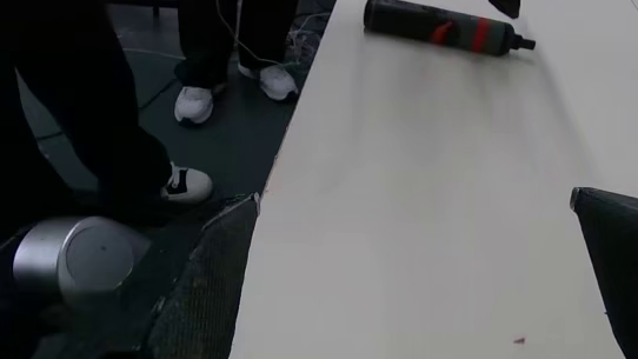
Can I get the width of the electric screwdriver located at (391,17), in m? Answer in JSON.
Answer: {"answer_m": 0.032}
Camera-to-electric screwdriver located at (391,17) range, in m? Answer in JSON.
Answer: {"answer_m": 0.447}
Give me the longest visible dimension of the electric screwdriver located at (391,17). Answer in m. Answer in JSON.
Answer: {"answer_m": 0.168}
